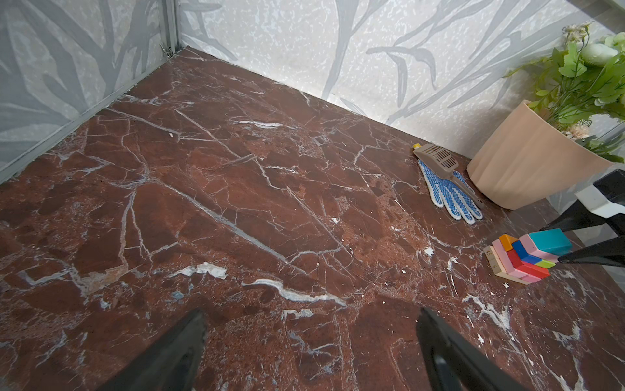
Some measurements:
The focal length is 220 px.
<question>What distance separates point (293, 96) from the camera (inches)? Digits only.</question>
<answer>21.2</answer>
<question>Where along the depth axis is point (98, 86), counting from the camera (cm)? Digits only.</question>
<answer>38.2</answer>
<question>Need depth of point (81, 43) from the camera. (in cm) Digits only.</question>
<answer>33.5</answer>
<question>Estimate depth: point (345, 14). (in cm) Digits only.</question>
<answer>49.0</answer>
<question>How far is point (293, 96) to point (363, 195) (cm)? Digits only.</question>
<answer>29.8</answer>
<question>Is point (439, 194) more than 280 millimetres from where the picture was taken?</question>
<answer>Yes.</answer>
